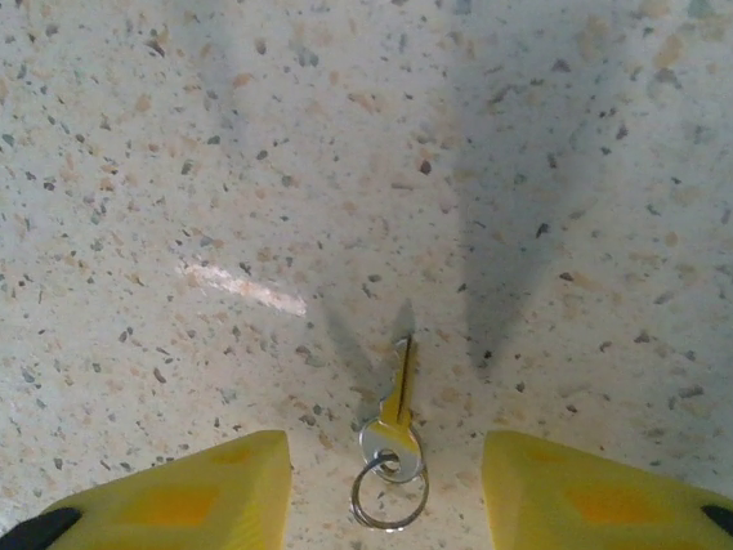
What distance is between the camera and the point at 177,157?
9.7cm

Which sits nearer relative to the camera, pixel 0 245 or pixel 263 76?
pixel 263 76

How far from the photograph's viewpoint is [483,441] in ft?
0.317

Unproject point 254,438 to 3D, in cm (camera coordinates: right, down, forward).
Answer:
(-1.9, 2.8, 8.8)

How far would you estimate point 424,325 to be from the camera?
9.3 cm

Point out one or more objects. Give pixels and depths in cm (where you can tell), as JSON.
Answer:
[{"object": "wire ring", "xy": [389, 499]}, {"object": "small thin metal key", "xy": [402, 398], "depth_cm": 9.8}]

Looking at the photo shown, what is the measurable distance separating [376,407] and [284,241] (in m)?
0.038

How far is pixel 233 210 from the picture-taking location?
9.7cm

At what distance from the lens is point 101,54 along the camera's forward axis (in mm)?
95

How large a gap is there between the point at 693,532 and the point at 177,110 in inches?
4.02

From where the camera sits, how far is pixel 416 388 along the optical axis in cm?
9.7

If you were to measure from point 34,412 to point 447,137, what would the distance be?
12.2cm

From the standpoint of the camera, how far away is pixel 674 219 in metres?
0.077

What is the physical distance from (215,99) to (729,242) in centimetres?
8.9

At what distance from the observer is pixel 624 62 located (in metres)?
0.072

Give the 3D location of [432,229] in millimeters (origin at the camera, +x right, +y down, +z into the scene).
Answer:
(11, -8, 87)

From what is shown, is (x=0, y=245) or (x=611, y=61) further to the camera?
(x=0, y=245)
